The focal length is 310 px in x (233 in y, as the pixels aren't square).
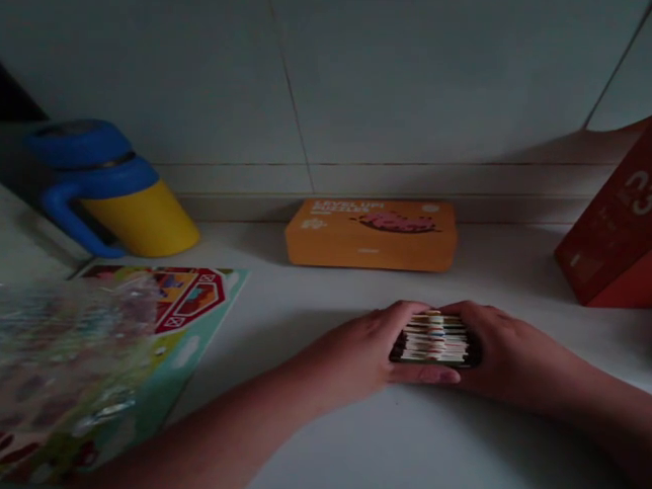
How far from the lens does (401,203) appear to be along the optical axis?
0.47 meters

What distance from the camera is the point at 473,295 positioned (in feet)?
1.21

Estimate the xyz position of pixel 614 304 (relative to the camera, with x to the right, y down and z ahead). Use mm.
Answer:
(318, 83, 292)

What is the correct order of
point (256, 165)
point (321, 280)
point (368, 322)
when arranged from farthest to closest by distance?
1. point (256, 165)
2. point (321, 280)
3. point (368, 322)

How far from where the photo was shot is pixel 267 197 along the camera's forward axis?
1.781ft

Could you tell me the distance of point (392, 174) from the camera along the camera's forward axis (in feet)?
1.56

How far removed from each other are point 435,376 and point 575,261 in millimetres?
277

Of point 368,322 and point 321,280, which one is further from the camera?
point 321,280

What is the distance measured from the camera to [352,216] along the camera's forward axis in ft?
1.47

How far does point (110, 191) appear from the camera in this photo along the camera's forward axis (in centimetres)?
43.1

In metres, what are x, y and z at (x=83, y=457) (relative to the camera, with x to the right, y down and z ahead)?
(-0.204, 0.237, 0.262)

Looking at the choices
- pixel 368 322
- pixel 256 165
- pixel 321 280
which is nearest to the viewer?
pixel 368 322

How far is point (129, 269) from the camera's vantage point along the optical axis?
0.49 m

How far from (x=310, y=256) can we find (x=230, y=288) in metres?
0.12

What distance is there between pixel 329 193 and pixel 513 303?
34.5 cm

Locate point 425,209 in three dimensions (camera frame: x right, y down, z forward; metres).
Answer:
(0.143, -0.066, 0.447)

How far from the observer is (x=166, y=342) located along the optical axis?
0.36 metres

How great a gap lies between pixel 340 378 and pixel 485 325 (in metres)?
0.13

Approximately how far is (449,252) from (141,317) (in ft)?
1.25

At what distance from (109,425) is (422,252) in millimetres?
395

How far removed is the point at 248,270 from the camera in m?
0.46
